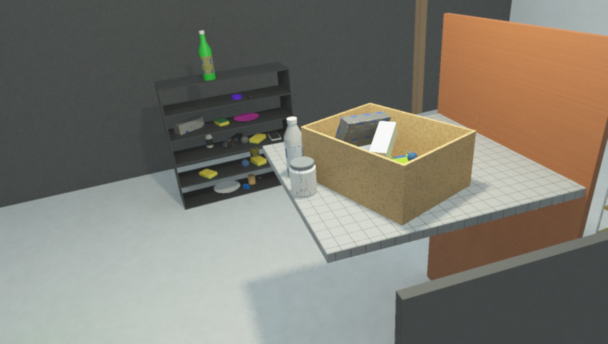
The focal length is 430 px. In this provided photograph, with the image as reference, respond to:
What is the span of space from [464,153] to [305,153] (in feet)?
1.514

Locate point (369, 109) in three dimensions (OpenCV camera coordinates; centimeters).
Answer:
(22.4, -21.4, 146.7)

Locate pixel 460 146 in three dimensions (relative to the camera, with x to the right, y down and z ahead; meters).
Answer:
(0.420, -0.068, 1.154)

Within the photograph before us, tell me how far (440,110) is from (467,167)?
25.58 inches

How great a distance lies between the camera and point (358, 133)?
4.169ft

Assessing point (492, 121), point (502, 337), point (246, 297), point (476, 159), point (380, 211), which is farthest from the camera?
point (246, 297)

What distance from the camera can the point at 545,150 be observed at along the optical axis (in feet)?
4.289

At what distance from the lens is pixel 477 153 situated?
144.0 centimetres

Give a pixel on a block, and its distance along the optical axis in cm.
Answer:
(384,139), 124.6 cm

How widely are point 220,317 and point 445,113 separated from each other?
4.571ft

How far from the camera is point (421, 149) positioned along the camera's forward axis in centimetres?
134.6

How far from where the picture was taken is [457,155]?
45.51 inches

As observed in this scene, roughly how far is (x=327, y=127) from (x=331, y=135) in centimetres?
3.6

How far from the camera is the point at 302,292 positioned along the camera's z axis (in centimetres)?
218.2

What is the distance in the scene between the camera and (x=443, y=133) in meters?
1.261

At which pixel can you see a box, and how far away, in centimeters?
(360, 127), 126.0 centimeters

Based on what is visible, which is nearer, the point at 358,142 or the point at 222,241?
the point at 358,142

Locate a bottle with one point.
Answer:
(292, 142)

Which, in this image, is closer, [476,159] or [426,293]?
[426,293]

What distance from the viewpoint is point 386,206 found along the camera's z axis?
1.118 metres

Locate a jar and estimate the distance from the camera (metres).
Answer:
(302,176), 1.229 metres
